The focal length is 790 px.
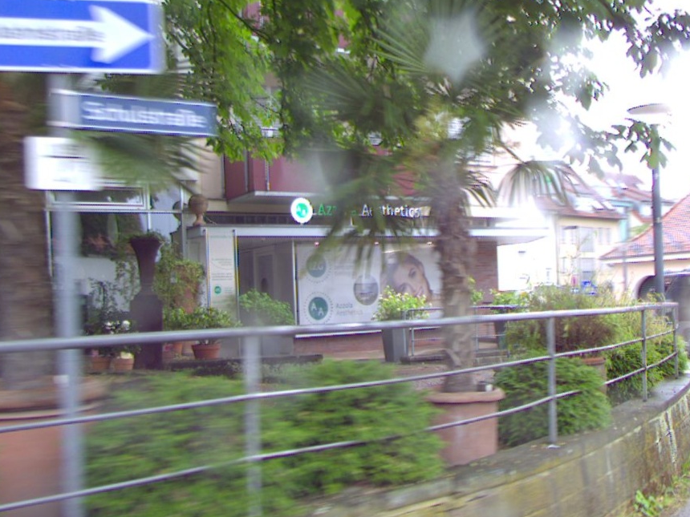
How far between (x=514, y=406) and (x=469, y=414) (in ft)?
2.96

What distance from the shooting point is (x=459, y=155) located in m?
4.57

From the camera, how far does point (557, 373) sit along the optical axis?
5.58 metres

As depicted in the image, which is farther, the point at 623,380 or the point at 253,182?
the point at 253,182

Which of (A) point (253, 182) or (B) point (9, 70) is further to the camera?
(A) point (253, 182)

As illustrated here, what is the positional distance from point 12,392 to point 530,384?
11.4 feet

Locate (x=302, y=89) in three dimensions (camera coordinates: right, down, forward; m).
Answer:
(-0.27, -1.01, 4.98)

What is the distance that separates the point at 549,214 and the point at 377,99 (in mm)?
67672

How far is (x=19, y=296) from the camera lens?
3.56 metres

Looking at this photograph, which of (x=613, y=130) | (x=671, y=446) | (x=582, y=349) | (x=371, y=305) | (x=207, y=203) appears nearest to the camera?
(x=613, y=130)

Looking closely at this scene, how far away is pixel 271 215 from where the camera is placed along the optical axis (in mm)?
16970

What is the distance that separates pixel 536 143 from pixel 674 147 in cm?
110

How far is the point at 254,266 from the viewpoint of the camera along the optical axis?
18.3 metres

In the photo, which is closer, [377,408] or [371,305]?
[377,408]

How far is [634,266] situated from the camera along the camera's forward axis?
4096 cm

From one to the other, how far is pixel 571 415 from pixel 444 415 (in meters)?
1.16

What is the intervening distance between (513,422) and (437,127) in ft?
6.71

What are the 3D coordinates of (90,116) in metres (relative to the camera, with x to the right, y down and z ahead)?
(-1.59, -0.85, 4.98)

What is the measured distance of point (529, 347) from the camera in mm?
6656

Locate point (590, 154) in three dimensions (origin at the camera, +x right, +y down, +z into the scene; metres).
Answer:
(1.75, -0.71, 5.64)

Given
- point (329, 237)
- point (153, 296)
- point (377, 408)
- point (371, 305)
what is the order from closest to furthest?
point (377, 408) < point (329, 237) < point (153, 296) < point (371, 305)

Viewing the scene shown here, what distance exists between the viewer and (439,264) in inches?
198

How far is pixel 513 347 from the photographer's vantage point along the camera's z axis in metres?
6.84
